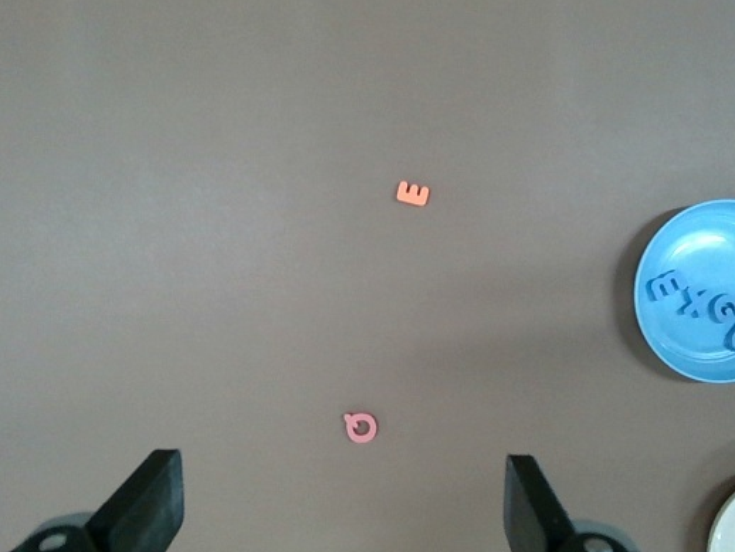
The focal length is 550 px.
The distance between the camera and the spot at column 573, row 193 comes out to 0.597m.
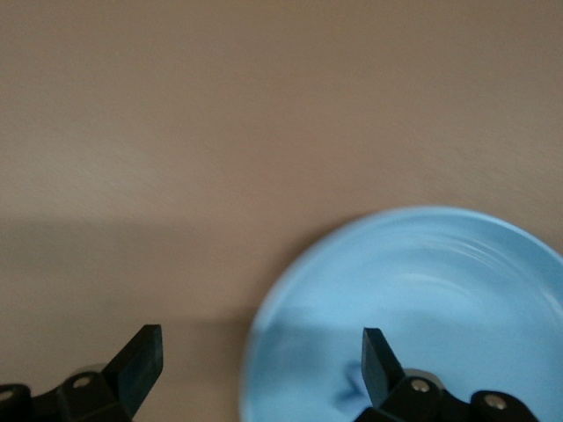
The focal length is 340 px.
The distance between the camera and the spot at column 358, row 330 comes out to 0.197m.
